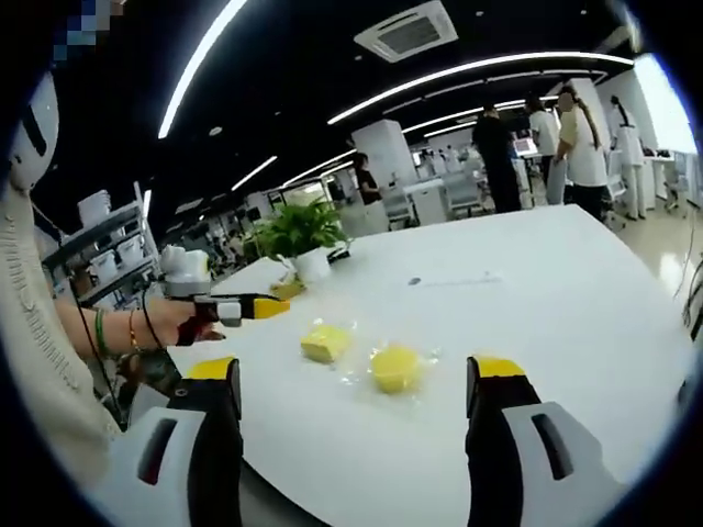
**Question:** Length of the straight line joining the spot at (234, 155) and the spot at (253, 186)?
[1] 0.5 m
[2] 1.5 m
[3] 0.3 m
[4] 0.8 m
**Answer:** 2

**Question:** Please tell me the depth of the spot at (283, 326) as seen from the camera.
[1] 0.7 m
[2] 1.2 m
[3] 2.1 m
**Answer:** 1

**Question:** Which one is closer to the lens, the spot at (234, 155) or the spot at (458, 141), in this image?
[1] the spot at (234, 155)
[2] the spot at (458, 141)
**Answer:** 1

